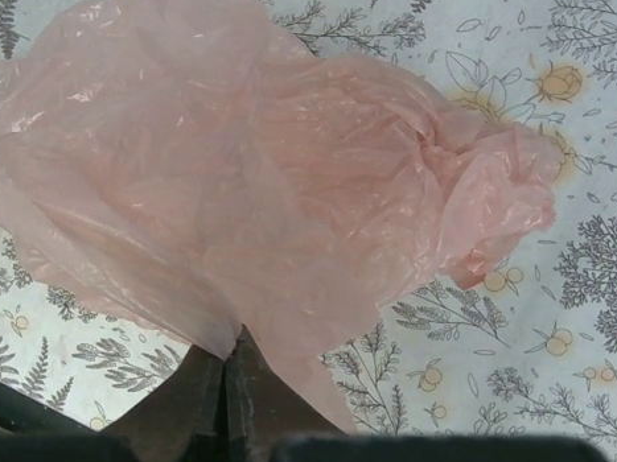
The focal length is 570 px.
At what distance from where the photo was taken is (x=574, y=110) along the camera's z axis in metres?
0.317

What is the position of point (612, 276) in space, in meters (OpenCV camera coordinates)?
(0.156, 0.024, 0.319)

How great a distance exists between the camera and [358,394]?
1.033ft

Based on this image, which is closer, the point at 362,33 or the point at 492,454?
the point at 492,454

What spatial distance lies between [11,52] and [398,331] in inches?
10.41

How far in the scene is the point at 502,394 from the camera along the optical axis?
0.317m

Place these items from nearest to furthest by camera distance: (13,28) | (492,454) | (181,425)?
(492,454) → (181,425) → (13,28)

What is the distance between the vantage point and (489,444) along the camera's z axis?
34mm

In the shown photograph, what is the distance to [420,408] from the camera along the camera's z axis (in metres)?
0.316

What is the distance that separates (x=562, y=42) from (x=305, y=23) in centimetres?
13.1

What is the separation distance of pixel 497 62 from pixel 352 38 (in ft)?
0.248

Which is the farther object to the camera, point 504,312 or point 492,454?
point 504,312

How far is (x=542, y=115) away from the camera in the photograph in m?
0.316

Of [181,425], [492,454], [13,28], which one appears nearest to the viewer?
[492,454]

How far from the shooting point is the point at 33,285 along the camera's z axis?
0.308m

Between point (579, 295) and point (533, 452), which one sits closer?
point (533, 452)

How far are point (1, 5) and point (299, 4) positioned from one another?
0.542 ft

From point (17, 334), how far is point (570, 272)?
305 millimetres

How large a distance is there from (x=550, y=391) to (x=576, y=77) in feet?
0.538

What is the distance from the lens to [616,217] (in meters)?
0.318

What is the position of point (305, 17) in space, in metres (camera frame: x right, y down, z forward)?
(-0.003, -0.112, 0.311)

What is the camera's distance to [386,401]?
31.5 centimetres

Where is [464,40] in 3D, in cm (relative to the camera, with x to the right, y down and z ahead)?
(7.9, -9.8, 31.4)
